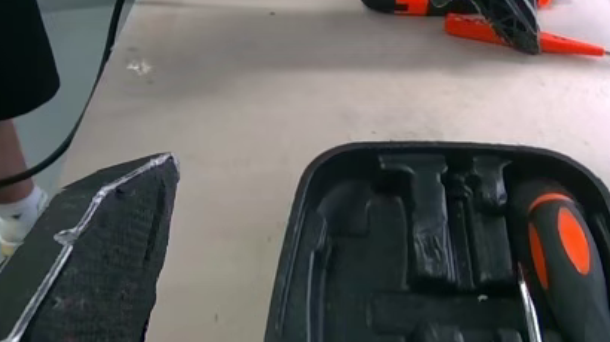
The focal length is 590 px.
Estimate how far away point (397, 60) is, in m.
0.356
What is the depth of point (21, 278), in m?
0.062
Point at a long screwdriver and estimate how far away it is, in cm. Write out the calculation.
Position in the image: (566, 262)
Edge pixels: (554, 314), (608, 296)
Apparent size = sqrt((608 - 554)^2 + (314 - 296)^2) = 57 px
Real size: about 2.2 cm
Distance from the camera = focal length * real size / apparent size = 590 * 2.2 / 57 = 22.8 cm
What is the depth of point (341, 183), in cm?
26.5
